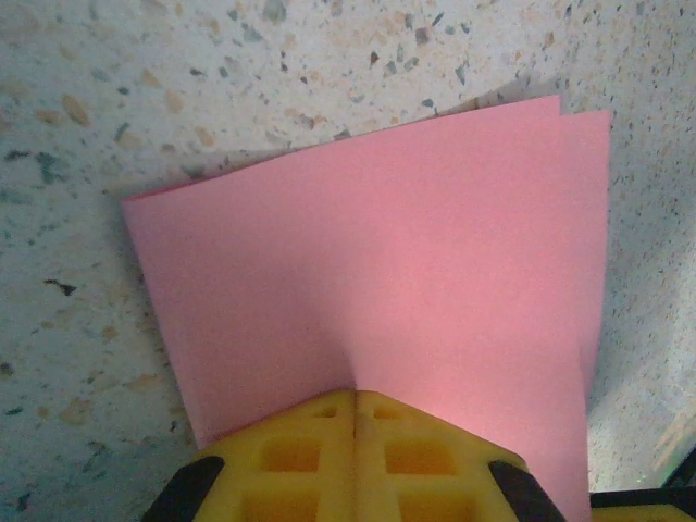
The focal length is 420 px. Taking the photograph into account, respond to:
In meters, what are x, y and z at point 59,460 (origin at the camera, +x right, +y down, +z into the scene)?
(-0.042, 0.029, 0.061)

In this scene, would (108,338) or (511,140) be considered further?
(511,140)

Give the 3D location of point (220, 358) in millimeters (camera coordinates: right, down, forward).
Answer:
(-21, 16, 68)

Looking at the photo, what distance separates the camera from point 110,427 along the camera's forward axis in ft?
0.21

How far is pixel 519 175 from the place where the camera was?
99 mm

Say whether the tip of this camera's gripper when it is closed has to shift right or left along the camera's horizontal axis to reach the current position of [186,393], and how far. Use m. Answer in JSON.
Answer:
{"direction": "left", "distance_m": 0.027}

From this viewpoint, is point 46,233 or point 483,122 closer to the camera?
point 46,233

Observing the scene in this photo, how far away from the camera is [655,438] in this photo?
0.910 ft

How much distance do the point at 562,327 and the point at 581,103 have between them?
0.06 meters

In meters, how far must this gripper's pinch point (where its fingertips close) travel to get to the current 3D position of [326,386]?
0.01

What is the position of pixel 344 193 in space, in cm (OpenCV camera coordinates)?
(-0.1, -1.2, 7.4)

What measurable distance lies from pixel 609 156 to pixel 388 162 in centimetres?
9.1

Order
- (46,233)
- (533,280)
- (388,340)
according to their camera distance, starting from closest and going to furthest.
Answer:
1. (46,233)
2. (388,340)
3. (533,280)

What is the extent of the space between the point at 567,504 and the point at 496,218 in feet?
0.39

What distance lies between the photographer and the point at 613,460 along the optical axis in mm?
235

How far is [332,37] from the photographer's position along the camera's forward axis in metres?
0.07

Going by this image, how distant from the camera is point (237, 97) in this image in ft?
0.20

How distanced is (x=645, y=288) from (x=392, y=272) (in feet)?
0.52

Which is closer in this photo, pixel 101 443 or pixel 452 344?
pixel 101 443

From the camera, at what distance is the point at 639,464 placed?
10.79 inches

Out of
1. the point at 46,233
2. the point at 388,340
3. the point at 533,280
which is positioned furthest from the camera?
the point at 533,280

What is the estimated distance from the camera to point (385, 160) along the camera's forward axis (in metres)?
0.08

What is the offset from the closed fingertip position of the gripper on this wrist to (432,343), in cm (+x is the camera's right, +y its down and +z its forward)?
(1.8, -1.5, 0.3)

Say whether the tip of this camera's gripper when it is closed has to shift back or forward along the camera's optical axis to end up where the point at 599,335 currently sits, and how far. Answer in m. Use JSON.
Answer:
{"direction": "forward", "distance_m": 0.075}

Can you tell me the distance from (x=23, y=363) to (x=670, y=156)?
20.0cm

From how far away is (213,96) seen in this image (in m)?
0.06
